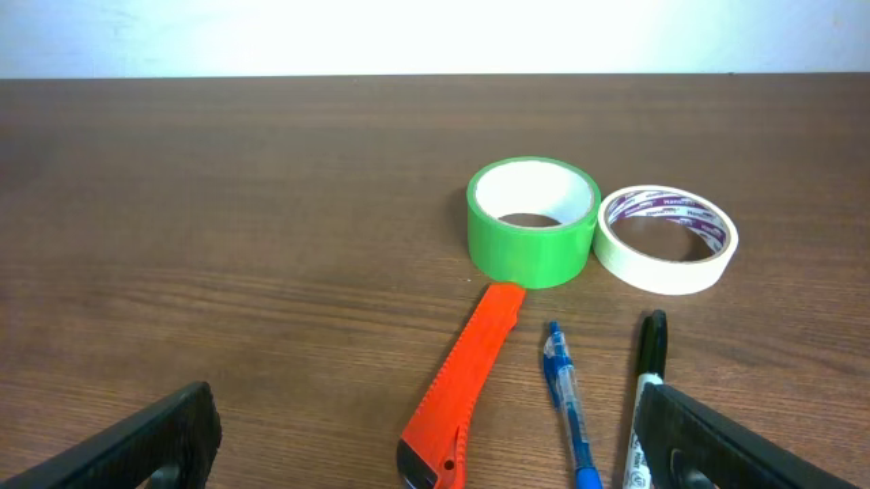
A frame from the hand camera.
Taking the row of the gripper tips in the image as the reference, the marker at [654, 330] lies above it.
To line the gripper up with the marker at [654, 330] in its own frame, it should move 13 cm right and 9 cm down.
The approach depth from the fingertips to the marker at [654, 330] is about 15 cm.
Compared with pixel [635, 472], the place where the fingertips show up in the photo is higher.
